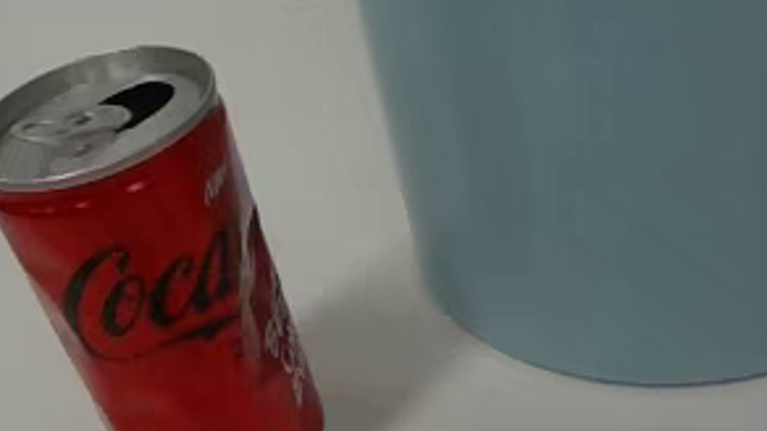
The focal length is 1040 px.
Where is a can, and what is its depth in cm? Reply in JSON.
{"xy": [135, 208], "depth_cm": 19.7}
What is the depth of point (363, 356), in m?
0.292
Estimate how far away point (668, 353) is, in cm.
25.1
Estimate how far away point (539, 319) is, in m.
0.261
